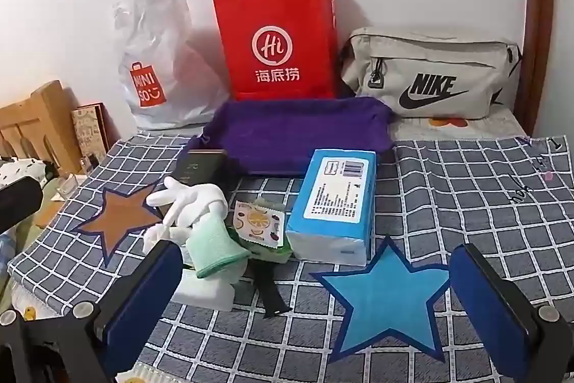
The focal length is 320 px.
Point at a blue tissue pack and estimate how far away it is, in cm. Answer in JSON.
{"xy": [331, 217], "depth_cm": 34.7}
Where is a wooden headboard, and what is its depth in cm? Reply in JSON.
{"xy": [50, 134], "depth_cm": 83.1}
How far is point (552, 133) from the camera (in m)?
0.59
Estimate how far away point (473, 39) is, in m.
0.55
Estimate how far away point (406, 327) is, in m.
0.27
